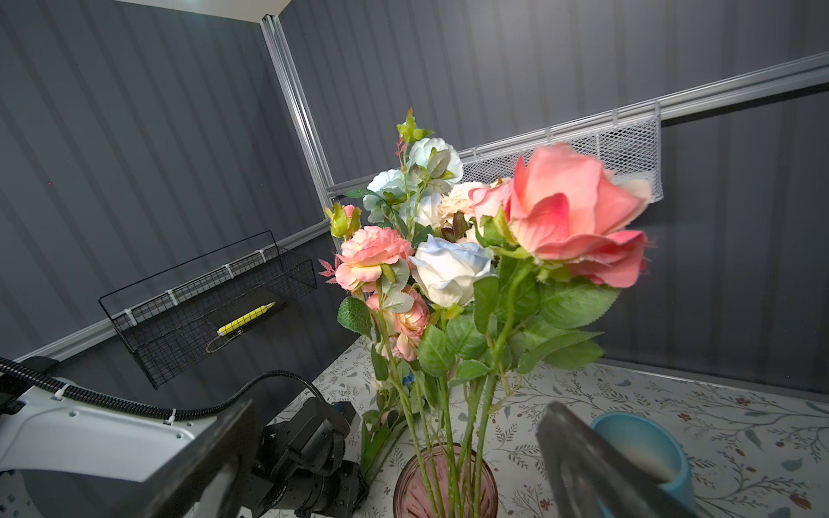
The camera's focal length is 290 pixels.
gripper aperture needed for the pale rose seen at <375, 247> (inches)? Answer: Best guess: 1.6 inches.
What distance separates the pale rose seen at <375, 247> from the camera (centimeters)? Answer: Maybe 24.6 centimeters.
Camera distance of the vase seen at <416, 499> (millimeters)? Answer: Around 290 millimeters.
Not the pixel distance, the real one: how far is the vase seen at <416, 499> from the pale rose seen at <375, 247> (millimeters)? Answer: Looks like 241 millimeters.
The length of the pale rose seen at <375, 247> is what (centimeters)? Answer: around 6.8 centimeters
